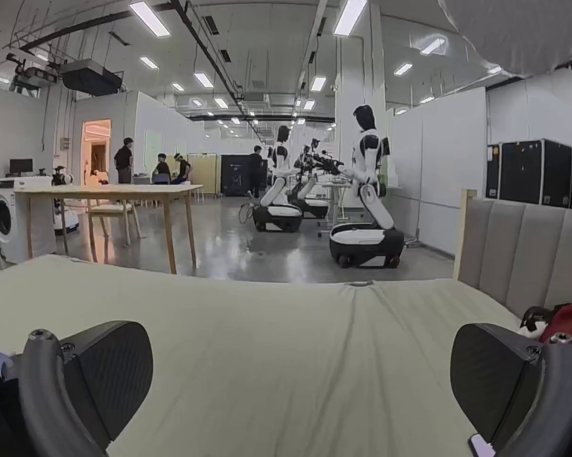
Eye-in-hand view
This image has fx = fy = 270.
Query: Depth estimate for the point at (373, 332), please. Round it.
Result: 66 cm
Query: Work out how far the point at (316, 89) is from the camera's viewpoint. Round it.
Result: 674 cm
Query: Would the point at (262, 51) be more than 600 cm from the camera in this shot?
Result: yes
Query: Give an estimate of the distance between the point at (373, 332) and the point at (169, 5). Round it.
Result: 503 cm
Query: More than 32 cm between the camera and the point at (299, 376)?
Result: yes
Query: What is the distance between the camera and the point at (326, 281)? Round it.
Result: 218 cm
